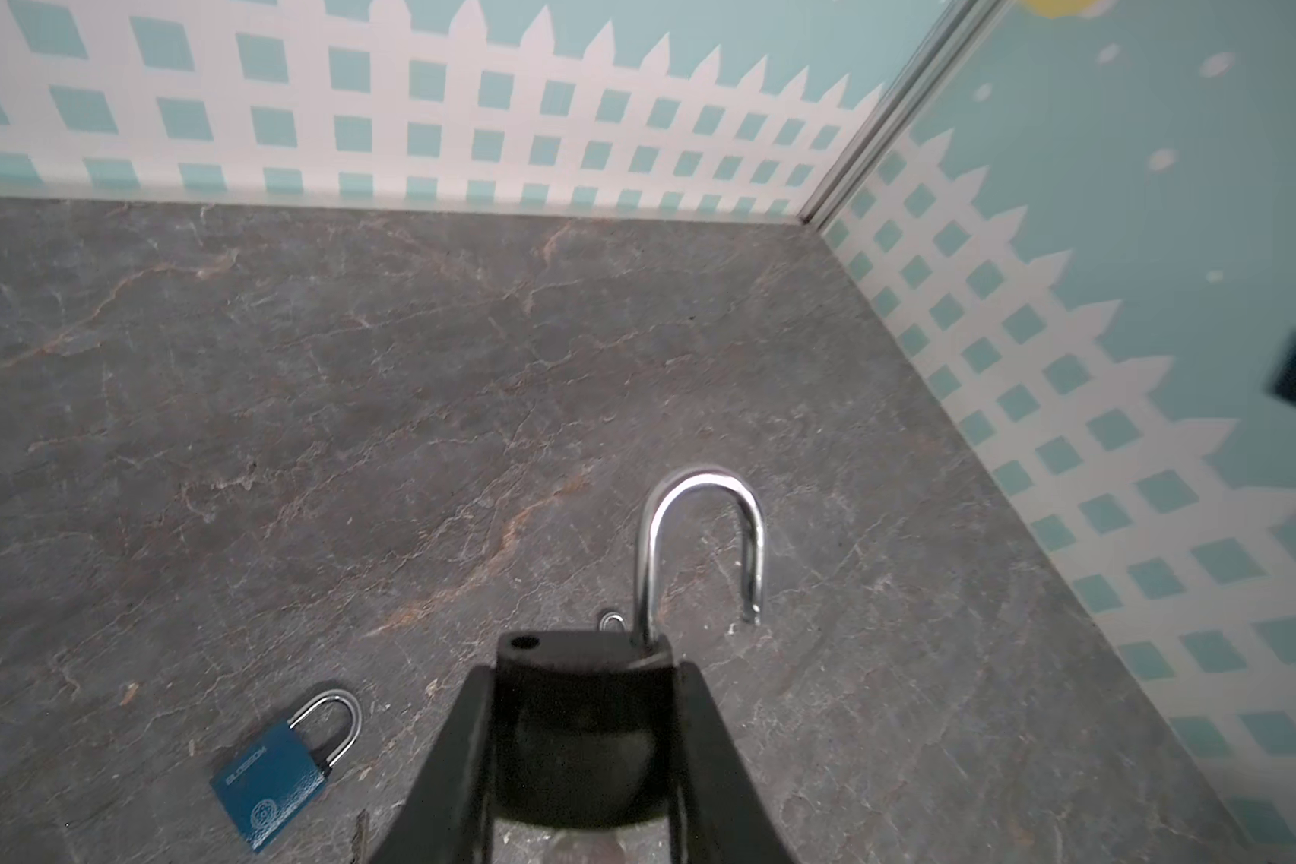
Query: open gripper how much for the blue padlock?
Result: Maybe 3.7 cm.
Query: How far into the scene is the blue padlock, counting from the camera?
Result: Around 23.6 cm.
